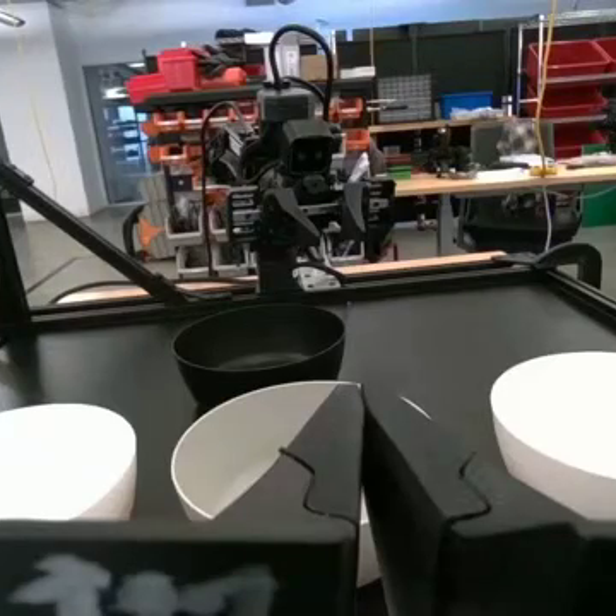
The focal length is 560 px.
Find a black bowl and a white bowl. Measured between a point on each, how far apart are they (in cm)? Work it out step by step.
Black bowl: at (257, 348), depth ≈ 58.2 cm
White bowl: at (36, 462), depth ≈ 36.6 cm
Difference in the image plane ≈ 14.3 cm
Depth difference = 58.2 − 36.6 = 21.6 cm
Distance = √(difference in the image plane² + depth difference²) = √(14.3² + 21.6²) = 25.9 cm
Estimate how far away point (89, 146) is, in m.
4.89
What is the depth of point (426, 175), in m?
2.75
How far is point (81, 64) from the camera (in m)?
4.68
